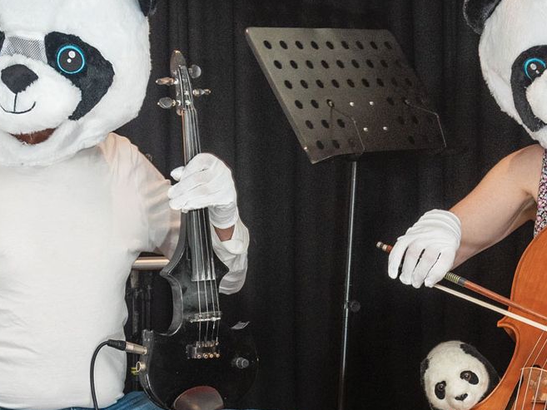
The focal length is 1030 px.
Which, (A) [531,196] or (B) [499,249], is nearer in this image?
(A) [531,196]

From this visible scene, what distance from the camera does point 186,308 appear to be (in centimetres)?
195

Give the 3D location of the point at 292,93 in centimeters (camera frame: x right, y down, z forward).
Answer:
(4, -25, 229)

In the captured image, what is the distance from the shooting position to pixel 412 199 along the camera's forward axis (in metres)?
2.89

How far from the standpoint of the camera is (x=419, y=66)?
2848 mm

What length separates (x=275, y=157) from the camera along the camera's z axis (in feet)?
9.41

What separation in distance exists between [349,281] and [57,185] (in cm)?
80

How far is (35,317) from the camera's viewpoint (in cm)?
196

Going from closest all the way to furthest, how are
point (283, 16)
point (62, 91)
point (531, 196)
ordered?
point (62, 91)
point (531, 196)
point (283, 16)

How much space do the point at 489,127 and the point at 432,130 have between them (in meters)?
0.42

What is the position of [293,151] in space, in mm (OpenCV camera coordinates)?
(56, -149, 2872)

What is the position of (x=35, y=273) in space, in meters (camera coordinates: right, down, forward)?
(-0.45, 0.13, 1.97)

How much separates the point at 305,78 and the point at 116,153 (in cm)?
47

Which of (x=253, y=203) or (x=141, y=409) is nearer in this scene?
(x=141, y=409)

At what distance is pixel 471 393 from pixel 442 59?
4.17ft

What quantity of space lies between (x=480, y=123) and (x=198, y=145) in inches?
44.0

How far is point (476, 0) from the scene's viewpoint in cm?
219

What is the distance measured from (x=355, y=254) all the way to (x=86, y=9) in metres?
1.24

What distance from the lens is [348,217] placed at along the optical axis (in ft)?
8.36

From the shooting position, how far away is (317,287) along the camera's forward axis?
2.89 metres

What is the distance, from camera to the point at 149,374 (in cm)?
191

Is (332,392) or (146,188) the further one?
(332,392)

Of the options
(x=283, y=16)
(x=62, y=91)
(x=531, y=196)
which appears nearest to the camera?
(x=62, y=91)
